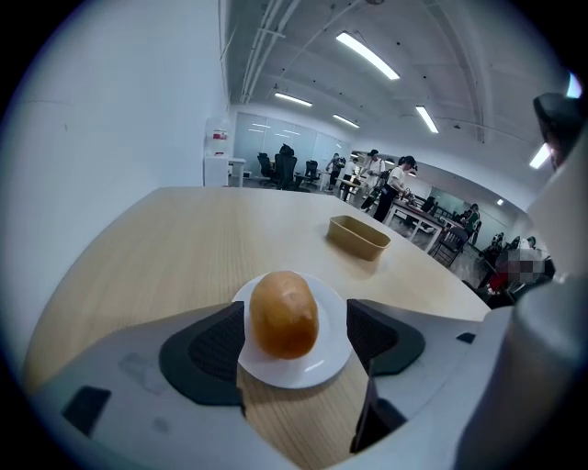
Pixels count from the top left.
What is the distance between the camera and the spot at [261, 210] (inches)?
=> The camera is 17.1 in from the spot at [261, 210].
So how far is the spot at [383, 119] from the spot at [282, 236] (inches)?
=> Close to 247.1 in.
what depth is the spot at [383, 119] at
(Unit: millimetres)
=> 3659 mm, roughly.
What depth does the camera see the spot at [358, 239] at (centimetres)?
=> Roughly 29.5 cm from the viewpoint.
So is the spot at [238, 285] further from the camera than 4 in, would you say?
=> yes
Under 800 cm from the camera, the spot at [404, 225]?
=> yes
